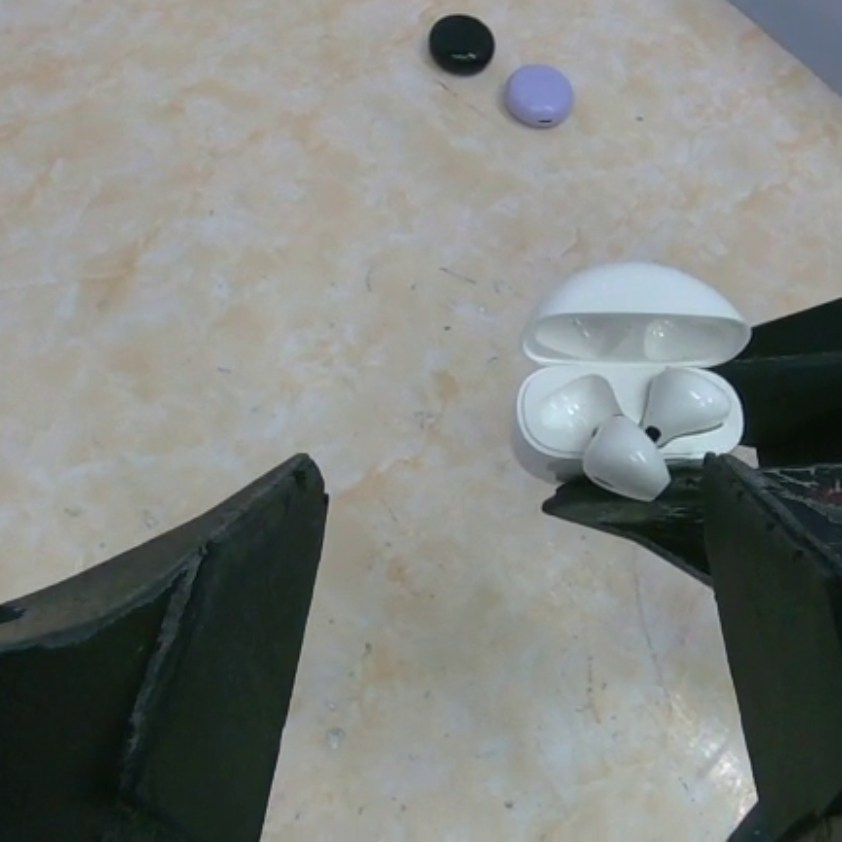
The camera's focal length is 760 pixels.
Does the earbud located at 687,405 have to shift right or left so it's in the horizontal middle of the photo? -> Left
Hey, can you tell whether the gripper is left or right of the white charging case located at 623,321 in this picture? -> Left
